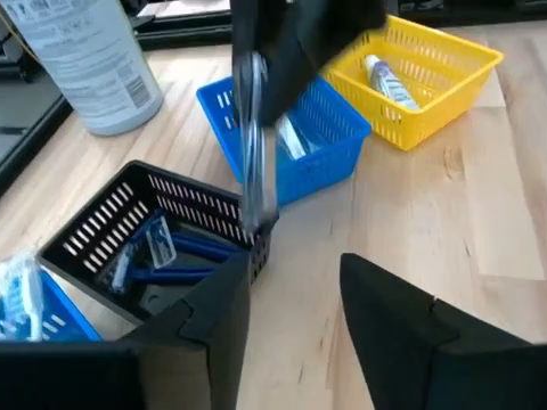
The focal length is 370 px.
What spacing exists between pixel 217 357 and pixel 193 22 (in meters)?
0.622

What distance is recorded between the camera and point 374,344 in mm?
82

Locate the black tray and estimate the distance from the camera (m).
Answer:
(143, 246), 0.311 m

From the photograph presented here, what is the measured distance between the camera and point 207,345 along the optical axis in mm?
60

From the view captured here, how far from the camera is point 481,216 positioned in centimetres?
28.9

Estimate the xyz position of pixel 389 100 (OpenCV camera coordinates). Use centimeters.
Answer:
(9.6, -8.6, 30.8)

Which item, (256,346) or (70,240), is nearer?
(256,346)

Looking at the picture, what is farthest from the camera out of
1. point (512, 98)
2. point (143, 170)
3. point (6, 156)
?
point (6, 156)

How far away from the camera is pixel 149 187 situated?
32.5 cm

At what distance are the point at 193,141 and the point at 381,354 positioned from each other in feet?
1.200

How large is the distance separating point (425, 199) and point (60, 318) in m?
0.292

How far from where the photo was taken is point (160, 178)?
30.9 centimetres

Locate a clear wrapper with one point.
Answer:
[254,148]

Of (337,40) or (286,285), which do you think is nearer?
(337,40)

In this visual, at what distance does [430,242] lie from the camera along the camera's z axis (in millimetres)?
282

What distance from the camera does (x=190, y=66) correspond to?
52.2 centimetres

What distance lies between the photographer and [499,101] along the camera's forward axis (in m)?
0.368

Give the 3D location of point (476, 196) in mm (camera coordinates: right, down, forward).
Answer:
(165, -7, 302)

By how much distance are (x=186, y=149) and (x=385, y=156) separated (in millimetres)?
209
